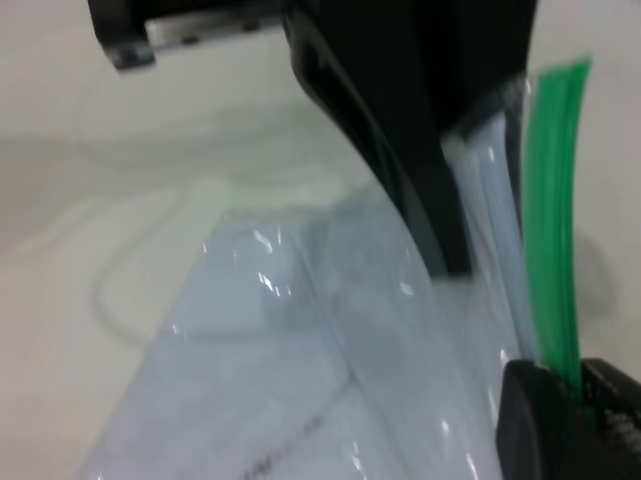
<question>What distance is the point at [598, 304] from the camera at in centimetres? Just the number.</question>
<answer>25</answer>
<question>What distance is the point at [309, 455] from the camera at in centimetres? Just the number.</question>
<answer>23</answer>
<question>What distance is the point at [155, 262] from the camera at in centimetres? Just the number.</question>
<answer>31</answer>
<question>What distance is the point at [282, 394] from the camera at in centimetres? Just the number.</question>
<answer>25</answer>
